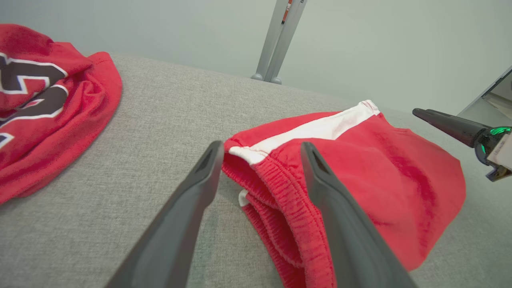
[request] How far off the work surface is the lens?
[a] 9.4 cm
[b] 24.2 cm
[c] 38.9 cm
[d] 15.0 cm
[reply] [d]
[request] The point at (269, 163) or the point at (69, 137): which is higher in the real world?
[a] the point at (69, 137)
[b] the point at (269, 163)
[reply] [b]
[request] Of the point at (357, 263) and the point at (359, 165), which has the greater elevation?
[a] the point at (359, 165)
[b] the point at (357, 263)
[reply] [b]
